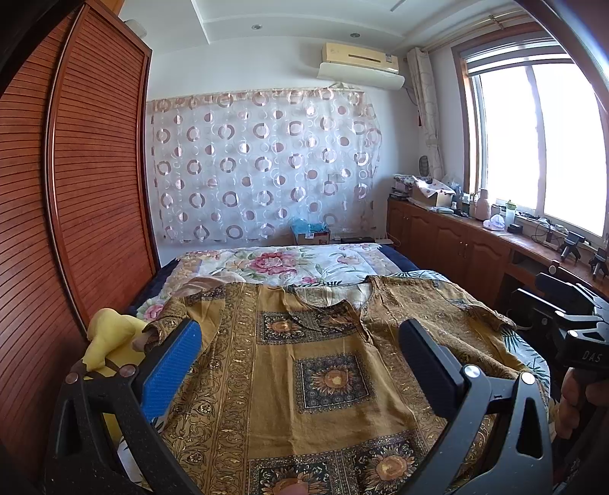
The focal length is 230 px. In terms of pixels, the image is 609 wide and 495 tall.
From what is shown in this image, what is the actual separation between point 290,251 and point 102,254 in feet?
3.427

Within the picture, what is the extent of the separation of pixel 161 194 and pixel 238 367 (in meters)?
2.080

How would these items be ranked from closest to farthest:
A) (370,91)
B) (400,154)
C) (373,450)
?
(373,450) < (370,91) < (400,154)

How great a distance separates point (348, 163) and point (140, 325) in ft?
6.651

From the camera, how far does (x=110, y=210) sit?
0.747 metres

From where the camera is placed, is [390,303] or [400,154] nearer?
[390,303]

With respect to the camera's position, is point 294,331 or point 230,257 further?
point 230,257

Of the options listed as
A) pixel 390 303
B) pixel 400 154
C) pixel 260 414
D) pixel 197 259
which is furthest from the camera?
pixel 400 154

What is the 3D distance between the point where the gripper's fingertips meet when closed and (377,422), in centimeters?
19.3

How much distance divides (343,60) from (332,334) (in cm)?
220.3

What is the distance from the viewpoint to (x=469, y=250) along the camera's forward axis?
124.6 cm

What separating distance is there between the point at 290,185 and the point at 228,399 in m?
1.950

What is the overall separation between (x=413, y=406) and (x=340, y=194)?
204.2cm

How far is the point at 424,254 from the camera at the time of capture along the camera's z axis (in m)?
1.741

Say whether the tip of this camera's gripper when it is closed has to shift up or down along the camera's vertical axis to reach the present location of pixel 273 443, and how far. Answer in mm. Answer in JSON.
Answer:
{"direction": "down", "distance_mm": 167}

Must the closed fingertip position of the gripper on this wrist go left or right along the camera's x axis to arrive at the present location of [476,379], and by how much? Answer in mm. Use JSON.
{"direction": "right", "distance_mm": 61}

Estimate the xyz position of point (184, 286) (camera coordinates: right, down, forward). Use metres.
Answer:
(-0.255, 0.067, 0.477)

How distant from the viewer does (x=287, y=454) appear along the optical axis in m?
0.180

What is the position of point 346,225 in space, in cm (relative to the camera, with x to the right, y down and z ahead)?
(45.5, -29.6, 220.5)

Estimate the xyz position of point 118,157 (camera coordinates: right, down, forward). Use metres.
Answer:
(-0.809, -0.443, 0.753)

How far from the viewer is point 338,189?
2087mm

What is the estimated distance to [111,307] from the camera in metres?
0.711

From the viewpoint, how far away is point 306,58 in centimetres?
161.5

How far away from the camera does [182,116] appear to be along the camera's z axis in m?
1.635

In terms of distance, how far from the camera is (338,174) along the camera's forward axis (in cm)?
203.5

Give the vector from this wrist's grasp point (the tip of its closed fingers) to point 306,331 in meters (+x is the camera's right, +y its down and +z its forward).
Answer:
(0.013, 0.091, 0.250)
